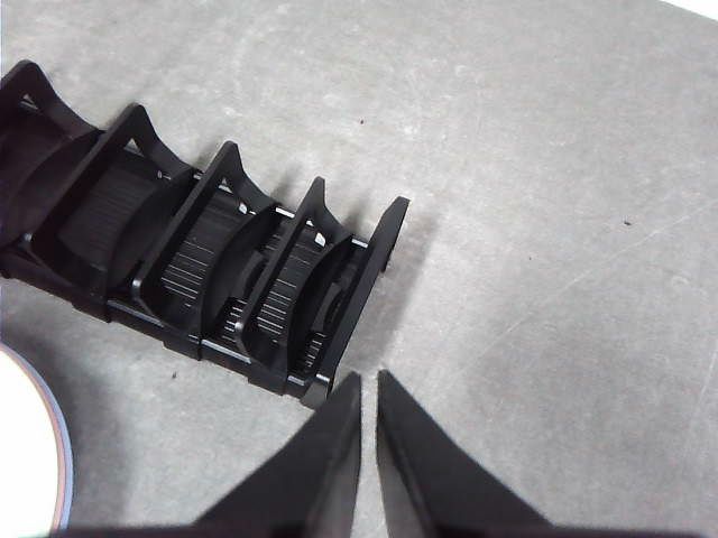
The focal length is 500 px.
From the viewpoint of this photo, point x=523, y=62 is 18 in away.
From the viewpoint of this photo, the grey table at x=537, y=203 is 16 in away.
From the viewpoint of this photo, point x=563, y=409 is 13 in away.
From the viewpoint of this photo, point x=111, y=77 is 16 in away.
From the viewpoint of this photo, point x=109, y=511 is 11 in away.
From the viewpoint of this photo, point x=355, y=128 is 16 in away.
